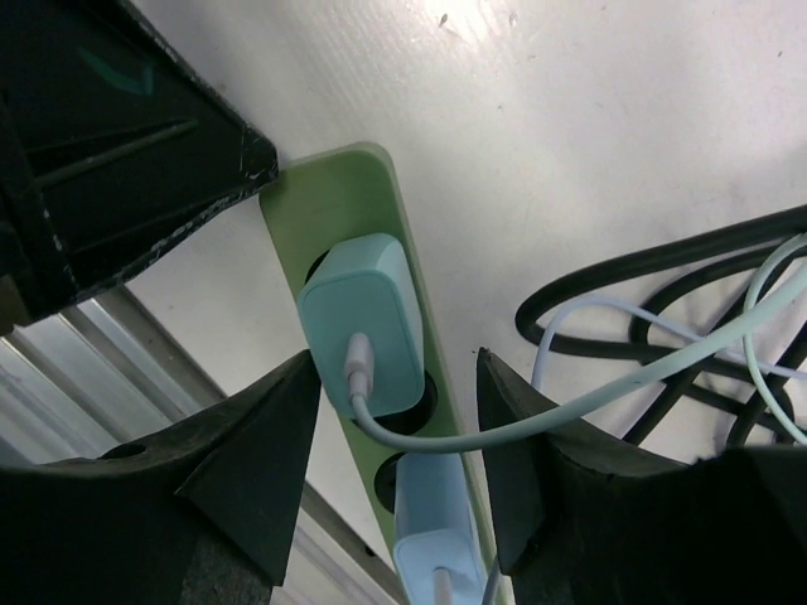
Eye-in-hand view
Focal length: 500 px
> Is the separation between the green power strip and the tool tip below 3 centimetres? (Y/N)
N
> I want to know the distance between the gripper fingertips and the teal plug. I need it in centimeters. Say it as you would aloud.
Three centimetres
